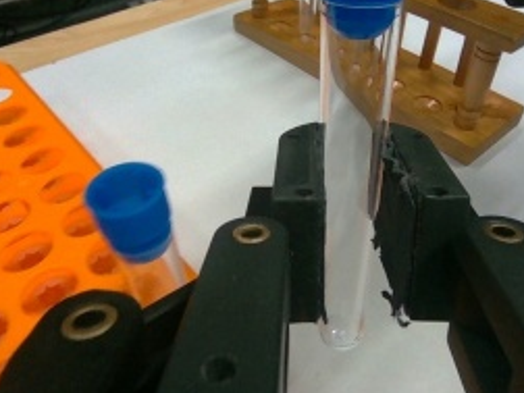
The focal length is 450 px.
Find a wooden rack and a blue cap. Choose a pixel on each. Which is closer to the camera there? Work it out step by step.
Wooden rack: pixel (446, 102), depth ~ 30.3 cm
Blue cap: pixel (125, 198), depth ~ 9.6 cm
Compare the depths: 9.6 < 30.3
Closer: blue cap
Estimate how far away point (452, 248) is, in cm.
7.6
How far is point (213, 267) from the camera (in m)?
0.064
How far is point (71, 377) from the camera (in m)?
0.050
